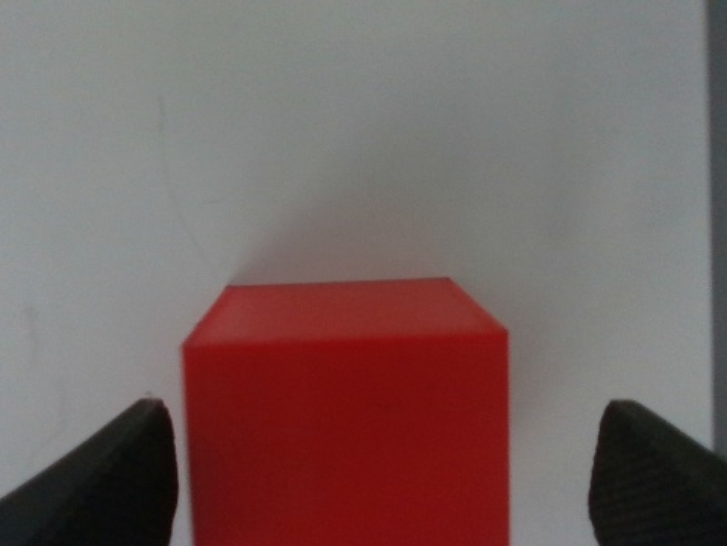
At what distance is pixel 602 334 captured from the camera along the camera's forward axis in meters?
0.159

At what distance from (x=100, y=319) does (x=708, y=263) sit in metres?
0.136

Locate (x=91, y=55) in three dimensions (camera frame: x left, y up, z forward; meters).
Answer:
(0.056, 0.045, 0.141)

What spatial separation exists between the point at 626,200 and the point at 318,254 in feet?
0.227

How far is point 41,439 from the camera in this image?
0.503 ft

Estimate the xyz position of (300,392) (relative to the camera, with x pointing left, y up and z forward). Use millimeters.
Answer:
(9, -18, 103)

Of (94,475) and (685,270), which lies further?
(685,270)

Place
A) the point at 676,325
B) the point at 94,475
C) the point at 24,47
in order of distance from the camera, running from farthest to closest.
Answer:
the point at 676,325 → the point at 24,47 → the point at 94,475

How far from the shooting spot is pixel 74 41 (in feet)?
0.459

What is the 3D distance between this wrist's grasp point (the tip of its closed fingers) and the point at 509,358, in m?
0.047

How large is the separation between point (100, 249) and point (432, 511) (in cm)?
8.9

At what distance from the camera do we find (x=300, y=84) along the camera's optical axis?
0.474 ft

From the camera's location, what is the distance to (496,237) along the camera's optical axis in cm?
15.3

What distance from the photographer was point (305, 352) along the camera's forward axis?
0.102 meters

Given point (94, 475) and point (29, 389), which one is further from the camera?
point (29, 389)

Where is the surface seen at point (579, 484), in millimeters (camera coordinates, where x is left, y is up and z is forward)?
(-51, -50, 165)

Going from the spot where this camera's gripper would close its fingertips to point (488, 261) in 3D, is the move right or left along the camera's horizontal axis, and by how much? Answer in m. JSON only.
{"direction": "right", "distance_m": 0.024}

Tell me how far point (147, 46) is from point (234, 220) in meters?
0.040

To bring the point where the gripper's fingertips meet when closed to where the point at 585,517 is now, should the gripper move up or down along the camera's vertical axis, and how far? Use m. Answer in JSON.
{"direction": "down", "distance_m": 0.027}

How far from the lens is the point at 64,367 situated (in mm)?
151

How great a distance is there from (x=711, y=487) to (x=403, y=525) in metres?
0.044

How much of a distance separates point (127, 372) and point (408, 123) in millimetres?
83

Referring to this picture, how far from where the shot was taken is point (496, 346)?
0.135 metres

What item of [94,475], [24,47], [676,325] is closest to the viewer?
[94,475]

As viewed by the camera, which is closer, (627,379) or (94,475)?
(94,475)

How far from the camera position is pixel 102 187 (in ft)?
0.476

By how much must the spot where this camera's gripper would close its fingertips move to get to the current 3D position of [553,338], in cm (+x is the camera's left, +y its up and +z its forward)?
(-4.0, 1.6, 4.0)
